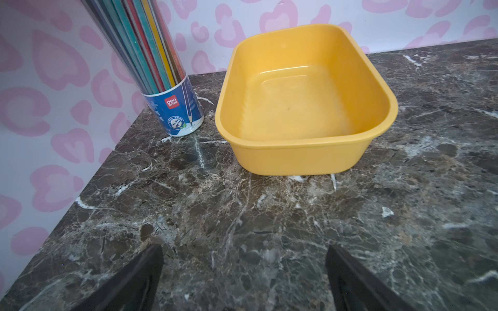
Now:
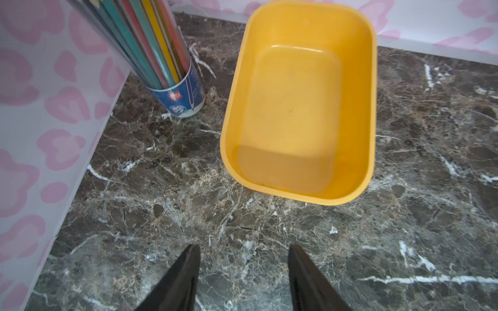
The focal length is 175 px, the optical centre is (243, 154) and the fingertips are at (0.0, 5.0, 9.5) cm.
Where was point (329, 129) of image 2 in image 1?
[334, 113]
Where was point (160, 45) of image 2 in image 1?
[155, 41]
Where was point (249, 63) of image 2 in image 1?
[241, 80]
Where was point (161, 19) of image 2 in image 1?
[157, 18]
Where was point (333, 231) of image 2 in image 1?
[388, 213]
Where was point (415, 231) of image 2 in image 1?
out of view
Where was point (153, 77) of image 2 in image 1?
[150, 78]
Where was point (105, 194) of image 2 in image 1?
[87, 224]
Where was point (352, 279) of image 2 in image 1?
[458, 283]
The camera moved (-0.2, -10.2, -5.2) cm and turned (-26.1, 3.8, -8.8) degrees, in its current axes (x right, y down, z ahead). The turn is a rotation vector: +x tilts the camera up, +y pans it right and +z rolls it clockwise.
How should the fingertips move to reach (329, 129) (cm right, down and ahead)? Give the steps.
In image 1: (334, 113)
Lens distortion: small
With the camera's turn undone = (334, 113) rotated by (26.1, -3.8, 8.8) degrees = (351, 34)
Disparity in y = 34 - 129 = -95 px
Pixels from centre = 34 - 154 = -120 px
Depth = (focal length * move down - pixels from centre * move ahead) / disparity = (175 * (-10.2) - (-120) * (-5.2)) / (-95) = (-1785 - 624) / (-95) = -2409 / (-95) = 25.4 cm
Right of the camera = (x - centre x) * depth / focal length = (329 - 243) * 25.4 / 175 = 12.5 cm
Down from the camera = (y - centre y) * depth / focal length = (129 - 154) * 25.4 / 175 = -3.6 cm
From the fingertips = (right, down, depth) - fingertips = (12.5, -3.6, 25.4) - (0.0, 5.0, 9.5) = (12.5, -8.6, 15.9) cm
Is that point where the fingertips would close? no
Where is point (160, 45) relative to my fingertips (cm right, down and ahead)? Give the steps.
In image 1: (155, 41)
Lens distortion: small
With the camera's turn undone = (155, 41) rotated by (26.1, -3.8, 8.8) degrees = (113, -180)
Disparity in y = -180 - 45 = -225 px
Pixels from centre = -180 - 154 = -334 px
Depth = (focal length * move down - pixels from centre * move ahead) / disparity = (175 * (-10.2) - (-334) * (-5.2)) / (-225) = (-1785 - 1736.8) / (-225) = -3521.8 / (-225) = 15.7 cm
Right of the camera ≈ -7.5 cm
Down from the camera ≈ -9.3 cm
From the fingertips = (right, down, depth) - fingertips = (-7.5, -9.3, 15.7) - (0.0, 5.0, 9.5) = (-7.5, -14.3, 6.2) cm
Is that point where the fingertips would close? no
